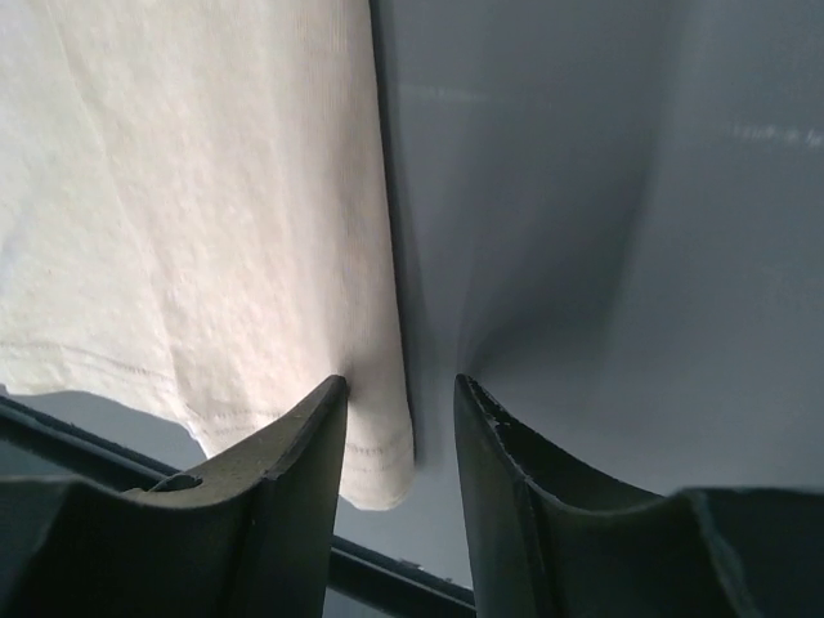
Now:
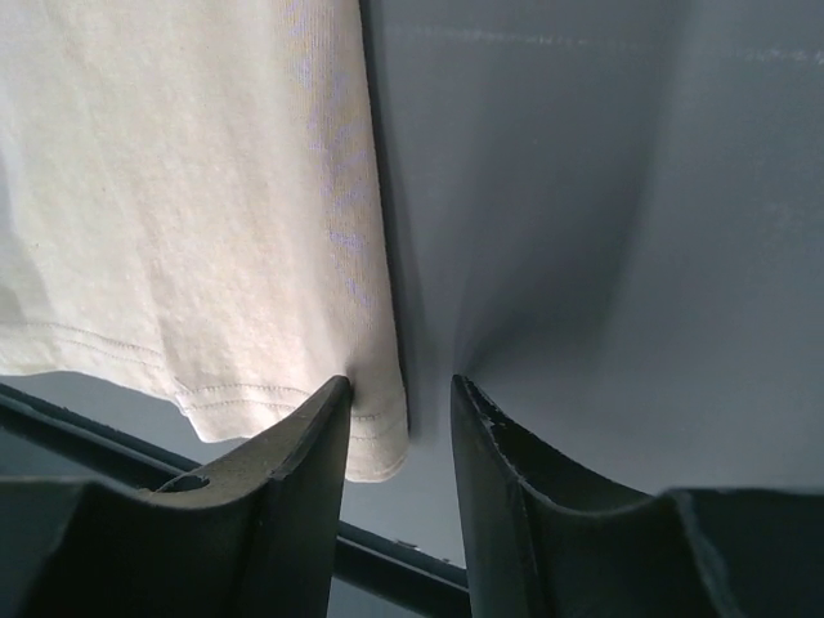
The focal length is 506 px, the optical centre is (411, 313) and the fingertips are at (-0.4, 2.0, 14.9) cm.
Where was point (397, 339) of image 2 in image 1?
[402, 355]
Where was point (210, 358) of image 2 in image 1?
[221, 386]
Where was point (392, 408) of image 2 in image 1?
[400, 442]
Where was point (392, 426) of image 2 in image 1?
[399, 458]
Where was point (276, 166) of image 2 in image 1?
[290, 211]
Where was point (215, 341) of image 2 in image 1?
[226, 370]
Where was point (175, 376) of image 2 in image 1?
[186, 403]
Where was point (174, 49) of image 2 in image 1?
[193, 98]
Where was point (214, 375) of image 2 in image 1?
[225, 402]
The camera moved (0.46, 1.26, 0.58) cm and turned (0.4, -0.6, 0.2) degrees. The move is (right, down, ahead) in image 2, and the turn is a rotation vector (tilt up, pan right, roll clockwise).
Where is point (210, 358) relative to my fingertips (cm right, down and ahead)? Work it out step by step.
Same point in image 1: (221, 386)
Lens distortion: small
Corrected for the turn = (221, 386) rotated by (-0.4, 0.6, -0.2) degrees = (227, 390)
Parallax in y = 390 - 358 = 32 px
Pixels from centre = 390 - 313 = 77 px
Depth = (focal length * move down - pixels from centre * move ahead) / parallax = (506 * 1.26 - 77 * 0.58) / 32 = (637.56 - 44.66) / 32 = 592.9 / 32 = 18.5 cm
Right of the camera = (x - centre x) * depth / focal length = (210 - 411) * 18.5 / 506 = -7.3 cm
Down from the camera = (y - centre y) * depth / focal length = (358 - 313) * 18.5 / 506 = 1.6 cm
From the fingertips = (right, down, depth) - fingertips = (-7.3, 1.6, 18.5) - (-0.4, 2.0, 14.9) = (-6.9, -0.4, 3.6) cm
Would the fingertips close on that exact spot? no
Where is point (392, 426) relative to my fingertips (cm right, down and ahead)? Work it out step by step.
Same point in image 1: (399, 458)
Lens distortion: small
Corrected for the turn = (399, 458) rotated by (-0.4, 0.6, -0.2) degrees = (405, 462)
Parallax in y = 462 - 426 = 36 px
Pixels from centre = 462 - 313 = 149 px
Depth = (focal length * move down - pixels from centre * move ahead) / parallax = (506 * 1.26 - 149 * 0.58) / 36 = (637.56 - 86.42) / 36 = 551.14 / 36 = 15.3 cm
Right of the camera = (x - centre x) * depth / focal length = (392 - 411) * 15.3 / 506 = -0.6 cm
Down from the camera = (y - centre y) * depth / focal length = (426 - 313) * 15.3 / 506 = 3.4 cm
From the fingertips = (right, down, depth) - fingertips = (-0.6, 3.4, 15.3) - (-0.4, 2.0, 14.9) = (-0.2, 1.4, 0.4) cm
Would the fingertips close on that exact spot? maybe
